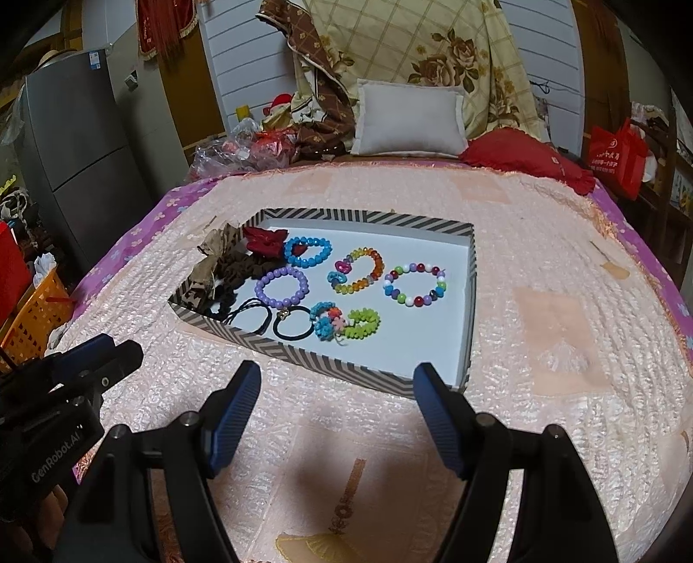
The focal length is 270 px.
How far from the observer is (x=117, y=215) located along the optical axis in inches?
39.85

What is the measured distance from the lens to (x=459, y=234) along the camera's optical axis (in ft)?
1.016

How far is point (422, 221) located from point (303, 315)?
19.4cm

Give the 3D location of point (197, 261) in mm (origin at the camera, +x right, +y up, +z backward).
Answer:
(-237, 61, -414)

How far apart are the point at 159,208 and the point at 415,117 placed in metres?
0.909

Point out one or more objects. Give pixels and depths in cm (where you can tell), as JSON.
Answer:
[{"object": "blue bead bracelet", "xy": [308, 252]}, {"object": "shallow striped box", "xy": [329, 362], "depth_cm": 19.9}, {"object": "pink quilted bedspread", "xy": [563, 347]}]

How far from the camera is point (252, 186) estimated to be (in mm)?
649

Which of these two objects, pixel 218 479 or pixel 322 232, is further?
pixel 322 232

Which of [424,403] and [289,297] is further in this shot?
[289,297]

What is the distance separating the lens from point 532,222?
34.4 centimetres

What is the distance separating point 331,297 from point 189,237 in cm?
38.7

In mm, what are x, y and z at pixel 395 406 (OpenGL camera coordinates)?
(49, -88, -195)

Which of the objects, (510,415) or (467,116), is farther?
(467,116)

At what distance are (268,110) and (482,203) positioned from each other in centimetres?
105.5

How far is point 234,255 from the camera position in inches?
13.62

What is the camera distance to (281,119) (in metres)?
0.902

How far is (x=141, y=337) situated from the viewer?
0.973 ft

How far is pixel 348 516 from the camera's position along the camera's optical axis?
0.137m
